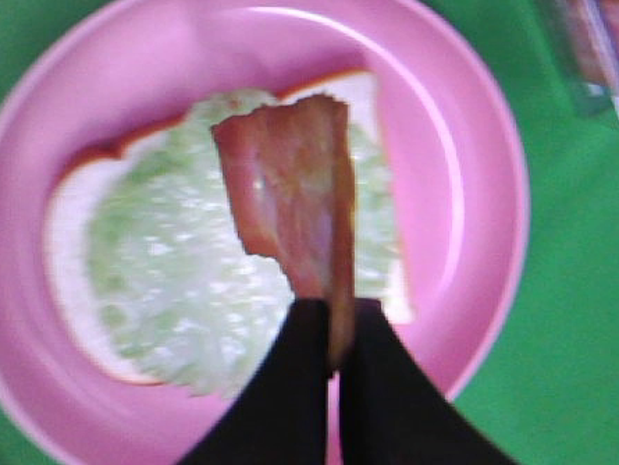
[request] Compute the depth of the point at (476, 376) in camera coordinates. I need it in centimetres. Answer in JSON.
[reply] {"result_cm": 32.7}
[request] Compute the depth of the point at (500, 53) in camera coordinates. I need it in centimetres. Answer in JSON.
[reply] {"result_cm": 29.3}
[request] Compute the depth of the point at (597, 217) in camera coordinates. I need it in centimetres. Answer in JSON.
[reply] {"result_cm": 32.6}
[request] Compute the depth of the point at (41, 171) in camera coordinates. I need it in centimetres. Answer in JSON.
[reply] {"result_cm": 24.9}
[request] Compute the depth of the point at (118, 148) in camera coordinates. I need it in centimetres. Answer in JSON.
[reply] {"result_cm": 24.5}
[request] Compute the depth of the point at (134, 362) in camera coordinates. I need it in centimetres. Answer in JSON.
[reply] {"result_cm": 25.4}
